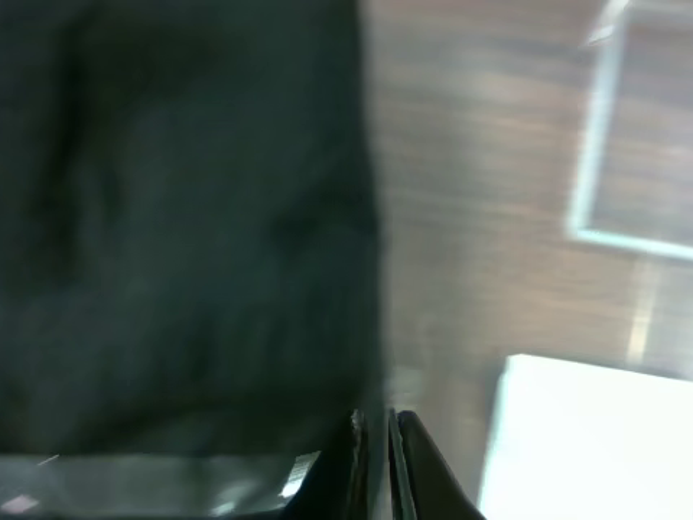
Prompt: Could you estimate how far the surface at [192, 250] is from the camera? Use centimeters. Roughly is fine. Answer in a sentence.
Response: From the viewpoint of this photo, the surface at [192, 250] is 16 cm away.

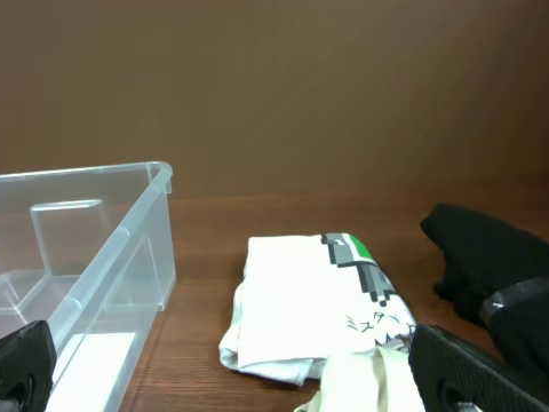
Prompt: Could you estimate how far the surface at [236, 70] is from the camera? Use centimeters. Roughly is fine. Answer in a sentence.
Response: From the viewpoint of this photo, the surface at [236, 70] is 54 cm away.

